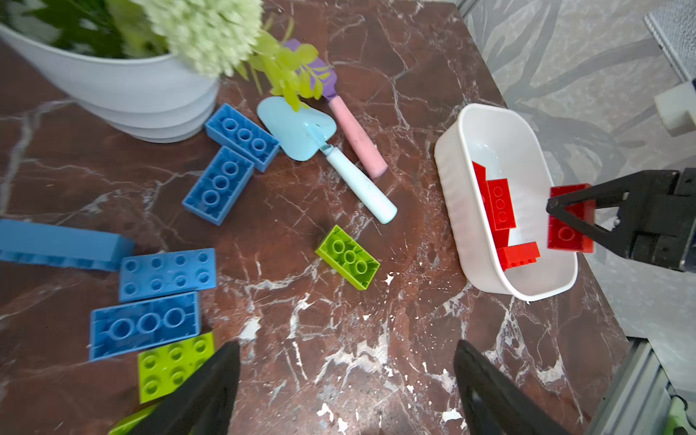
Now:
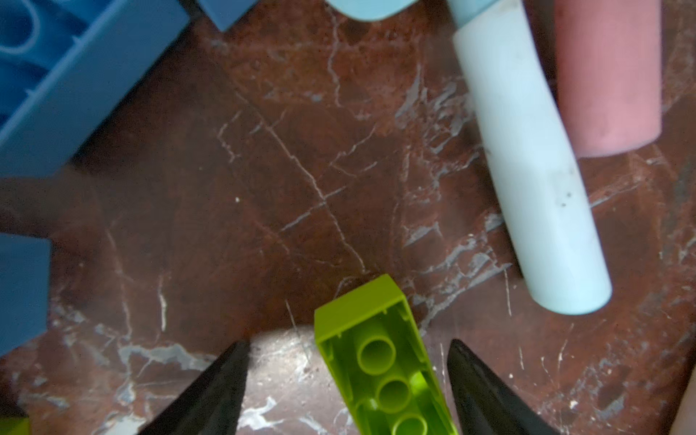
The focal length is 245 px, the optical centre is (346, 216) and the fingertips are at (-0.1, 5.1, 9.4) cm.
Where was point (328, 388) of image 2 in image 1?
[327, 282]
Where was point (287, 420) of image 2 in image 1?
[315, 301]
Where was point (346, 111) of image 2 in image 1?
[302, 184]
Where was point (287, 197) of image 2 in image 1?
[292, 215]
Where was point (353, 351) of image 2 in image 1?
[331, 247]
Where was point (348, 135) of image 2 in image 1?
[305, 191]
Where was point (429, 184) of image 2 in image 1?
[336, 199]
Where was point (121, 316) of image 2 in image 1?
[244, 274]
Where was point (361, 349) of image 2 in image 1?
[333, 246]
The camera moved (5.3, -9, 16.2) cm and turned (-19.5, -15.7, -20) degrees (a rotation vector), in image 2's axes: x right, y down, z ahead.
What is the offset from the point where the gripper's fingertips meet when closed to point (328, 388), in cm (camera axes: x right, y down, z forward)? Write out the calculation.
In image 1: (327, 282)
Lens distortion: small
Corrected for the turn = (327, 282) rotated by (19.5, 15.7, 20) degrees = (387, 200)
Shift in y = 200 - 388 = -188 px
Pixels from centre = 200 - 216 = -16 px
Depth = (focal length * move down - pixels from centre * move ahead) / shift = (245 * (-9) - (-16) * 16.2) / (-188) = (-2205 - (-259.2)) / (-188) = -1945.8 / (-188) = 10.3 cm
Right of the camera ~ -0.8 cm
Down from the camera ~ 6.8 cm
Offset = (right, down, depth) - fingertips = (-0.8, 6.8, 10.3) - (-0.1, 5.1, 9.4) = (-0.7, 1.7, 0.9) cm
Would closing now pinch that exact spot? no
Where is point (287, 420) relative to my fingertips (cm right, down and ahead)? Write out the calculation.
In image 1: (315, 301)
Lens distortion: small
Corrected for the turn = (315, 301) rotated by (19.5, 15.7, 20) degrees = (370, 212)
Shift in y = 212 - 420 = -208 px
Pixels from centre = 212 - 216 = -4 px
Depth = (focal length * move down - pixels from centre * move ahead) / shift = (245 * (-9) - (-4) * 16.2) / (-208) = (-2205 - (-64.8)) / (-208) = -2140.2 / (-208) = 10.3 cm
Right of the camera ~ -2.5 cm
Down from the camera ~ 8.1 cm
Offset = (right, down, depth) - fingertips = (-2.5, 8.1, 10.3) - (-0.1, 5.1, 9.4) = (-2.4, 3.0, 0.9) cm
Would closing now pinch that exact spot? no
